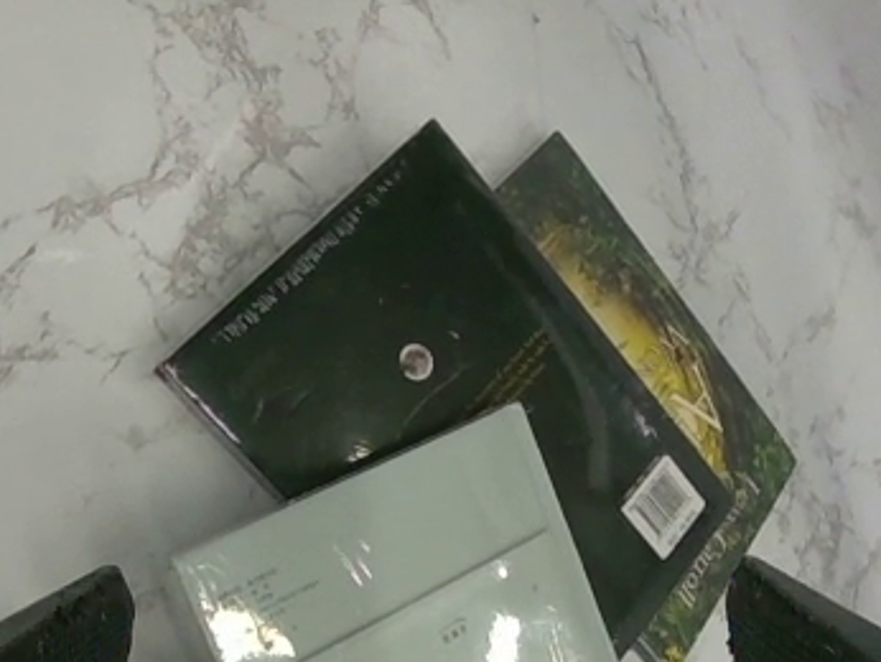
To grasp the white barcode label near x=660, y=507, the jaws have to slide right.
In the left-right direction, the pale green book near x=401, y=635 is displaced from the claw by ten millimetres left.
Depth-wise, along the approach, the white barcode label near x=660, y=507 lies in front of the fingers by one hundred eighty millimetres.
